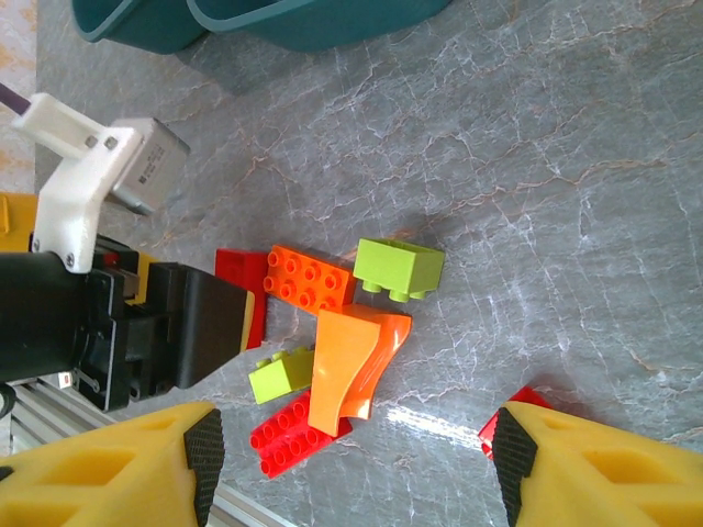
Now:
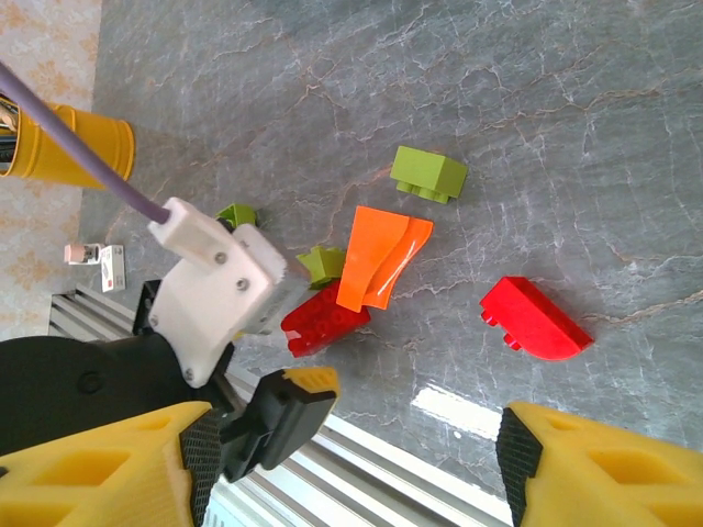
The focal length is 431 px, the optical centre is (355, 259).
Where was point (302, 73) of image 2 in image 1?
[247, 143]
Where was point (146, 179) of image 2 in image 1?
hidden
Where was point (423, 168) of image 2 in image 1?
[391, 270]
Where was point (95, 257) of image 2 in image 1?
hidden
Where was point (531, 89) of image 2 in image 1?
[507, 159]
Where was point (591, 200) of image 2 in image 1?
[598, 293]
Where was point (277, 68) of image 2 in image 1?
[219, 138]
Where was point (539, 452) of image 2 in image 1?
on the gripper
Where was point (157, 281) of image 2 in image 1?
hidden
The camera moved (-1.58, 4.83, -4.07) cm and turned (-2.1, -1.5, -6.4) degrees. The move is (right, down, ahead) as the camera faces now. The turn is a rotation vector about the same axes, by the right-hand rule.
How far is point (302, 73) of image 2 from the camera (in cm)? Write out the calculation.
Match in image 1: (247, 143)
Lens distortion: small
Without the rotation = (247, 143) rotated by (2.1, 1.5, 6.4) degrees = (272, 116)
Disparity in y = 116 - 73 = 43 px
Pixels from centre = 116 - 259 = -143 px
Depth = (focal length * move down - pixels from centre * move ahead) / disparity = (431 * 4.83 - (-143) * (-4.07)) / 43 = (2081.73 - 582.01) / 43 = 1499.72 / 43 = 34.9 cm
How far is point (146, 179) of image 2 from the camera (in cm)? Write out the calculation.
Match in image 1: hidden, so can't triangulate
Depth by eye ~ 49.8 cm
